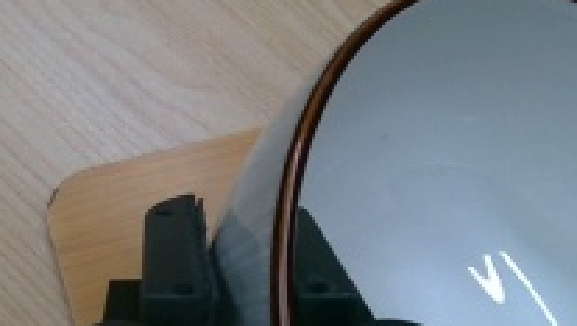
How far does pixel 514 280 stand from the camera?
148 mm

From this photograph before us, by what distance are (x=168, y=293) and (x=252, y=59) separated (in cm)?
12.7

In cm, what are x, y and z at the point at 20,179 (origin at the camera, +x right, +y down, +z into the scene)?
(-7.1, 0.4, 15.2)

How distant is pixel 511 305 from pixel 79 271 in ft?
0.334

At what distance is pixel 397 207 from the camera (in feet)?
0.461

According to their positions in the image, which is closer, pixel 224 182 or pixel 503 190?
pixel 503 190

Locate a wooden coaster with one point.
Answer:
(135, 227)

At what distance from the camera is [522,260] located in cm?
14.8

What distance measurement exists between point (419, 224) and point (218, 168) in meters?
0.055

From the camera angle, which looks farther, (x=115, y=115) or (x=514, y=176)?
(x=115, y=115)

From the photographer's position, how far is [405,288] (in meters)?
0.143

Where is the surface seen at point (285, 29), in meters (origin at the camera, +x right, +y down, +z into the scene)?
(-0.002, -0.042, 0.199)

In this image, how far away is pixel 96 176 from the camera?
156 mm

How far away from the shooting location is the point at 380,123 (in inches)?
5.01

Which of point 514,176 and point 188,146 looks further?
point 188,146

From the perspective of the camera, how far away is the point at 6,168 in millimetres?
152

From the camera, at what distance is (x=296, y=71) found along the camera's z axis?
193 mm
